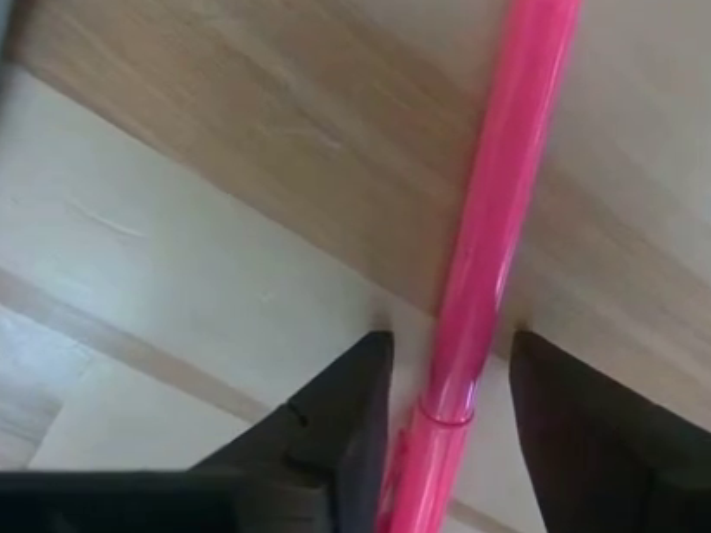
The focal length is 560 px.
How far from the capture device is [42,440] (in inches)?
4.41

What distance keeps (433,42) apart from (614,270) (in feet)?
0.153

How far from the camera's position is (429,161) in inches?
3.12

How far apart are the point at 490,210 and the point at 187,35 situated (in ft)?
0.153

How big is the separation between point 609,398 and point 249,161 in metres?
0.060

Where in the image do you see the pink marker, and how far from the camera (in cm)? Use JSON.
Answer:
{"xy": [490, 220], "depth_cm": 8.1}

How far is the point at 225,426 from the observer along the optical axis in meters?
0.109

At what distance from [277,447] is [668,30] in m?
0.071

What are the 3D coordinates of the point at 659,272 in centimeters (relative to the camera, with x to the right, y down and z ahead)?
(5.0, 0.1, 8.8)

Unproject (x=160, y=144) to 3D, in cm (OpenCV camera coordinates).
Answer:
(-2.7, -1.7, 7.9)

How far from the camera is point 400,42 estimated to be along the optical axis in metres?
0.071

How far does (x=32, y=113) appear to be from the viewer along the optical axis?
79 mm

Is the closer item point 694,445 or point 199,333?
point 694,445

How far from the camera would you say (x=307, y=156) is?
0.260 feet

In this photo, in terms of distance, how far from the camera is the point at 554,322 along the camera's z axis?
0.094 metres

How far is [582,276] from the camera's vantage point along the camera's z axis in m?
0.089

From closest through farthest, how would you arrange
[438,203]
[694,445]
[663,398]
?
[694,445]
[438,203]
[663,398]

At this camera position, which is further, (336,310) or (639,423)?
(336,310)
